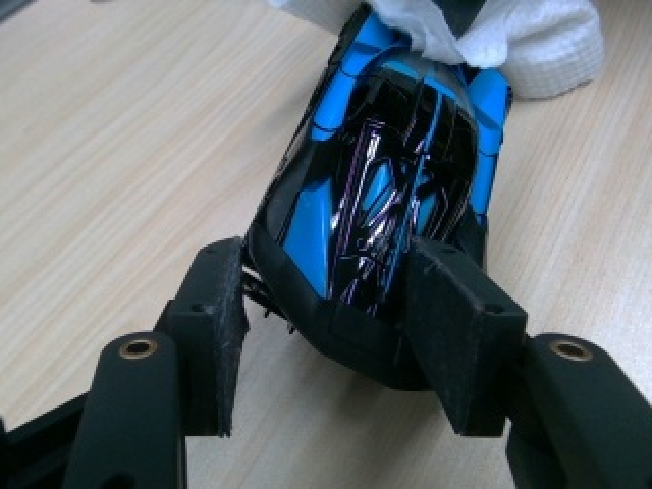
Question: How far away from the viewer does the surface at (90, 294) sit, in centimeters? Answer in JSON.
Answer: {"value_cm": 17.2}

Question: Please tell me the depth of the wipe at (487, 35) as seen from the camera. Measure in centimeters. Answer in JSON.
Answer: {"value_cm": 16.0}

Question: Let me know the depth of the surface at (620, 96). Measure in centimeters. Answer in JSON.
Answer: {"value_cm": 18.5}

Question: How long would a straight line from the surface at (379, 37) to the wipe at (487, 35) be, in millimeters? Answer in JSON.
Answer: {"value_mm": 47}

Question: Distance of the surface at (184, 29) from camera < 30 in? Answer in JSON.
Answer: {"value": true}

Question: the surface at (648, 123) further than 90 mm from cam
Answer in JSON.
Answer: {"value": true}

